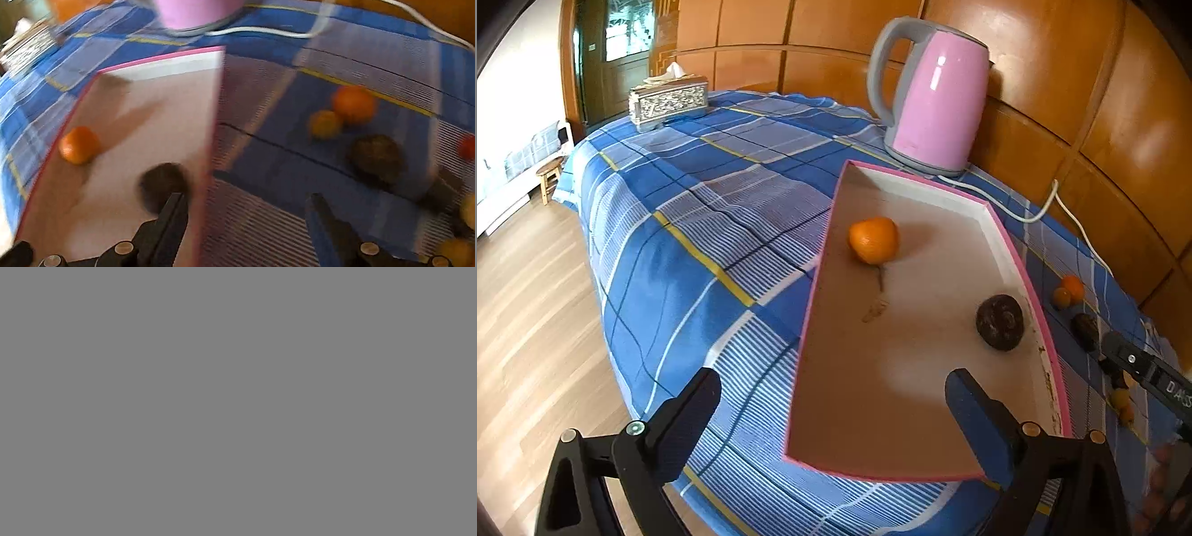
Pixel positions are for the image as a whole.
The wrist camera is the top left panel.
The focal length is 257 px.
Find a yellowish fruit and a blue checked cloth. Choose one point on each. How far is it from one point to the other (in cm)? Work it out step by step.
Yellowish fruit: at (324, 124), depth ≈ 21.4 cm
Blue checked cloth: at (272, 256), depth ≈ 16.3 cm
Difference across the image ≈ 10.5 cm
Depth difference = 21.4 - 16.3 = 5.1 cm
Straight-line distance = sqrt(difference across the image^2 + depth difference^2) = sqrt(10.5^2 + 5.1^2) = 11.7 cm
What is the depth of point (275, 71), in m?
0.294
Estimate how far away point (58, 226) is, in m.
0.190
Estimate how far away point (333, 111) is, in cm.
22.9
